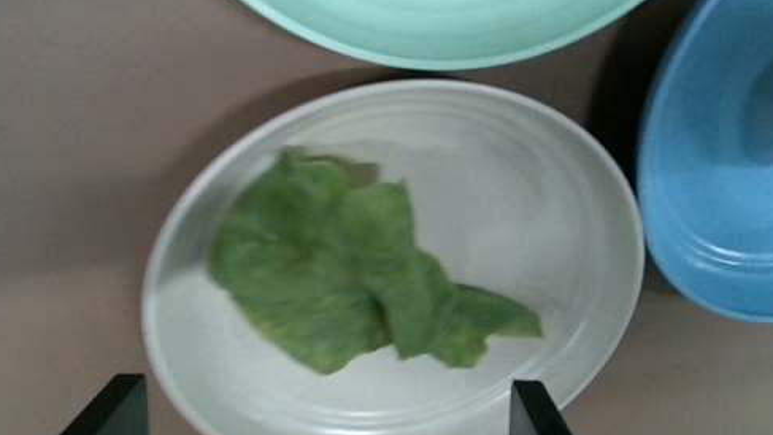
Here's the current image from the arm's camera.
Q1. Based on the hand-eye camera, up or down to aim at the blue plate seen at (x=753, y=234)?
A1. Seen from the hand camera, aiming at the blue plate seen at (x=753, y=234) calls for a shift up.

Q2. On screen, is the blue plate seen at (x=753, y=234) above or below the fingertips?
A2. The blue plate seen at (x=753, y=234) appears above the fingertips in the photo.

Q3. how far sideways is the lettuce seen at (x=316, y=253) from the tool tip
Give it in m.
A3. The off-center distance of the lettuce from the gripper centerline is 0.009m left.

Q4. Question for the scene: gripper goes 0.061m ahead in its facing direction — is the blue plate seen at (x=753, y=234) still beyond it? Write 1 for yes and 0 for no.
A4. 1

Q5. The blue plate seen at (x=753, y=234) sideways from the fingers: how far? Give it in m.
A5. The lateral offset of the blue plate seen at (x=753, y=234) from the gripper fingertips is 0.184m right.

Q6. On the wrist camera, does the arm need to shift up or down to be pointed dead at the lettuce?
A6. In my own camera frame, to point at the lettuce I have to go up.

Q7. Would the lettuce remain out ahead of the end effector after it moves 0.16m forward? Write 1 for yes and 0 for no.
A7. 0

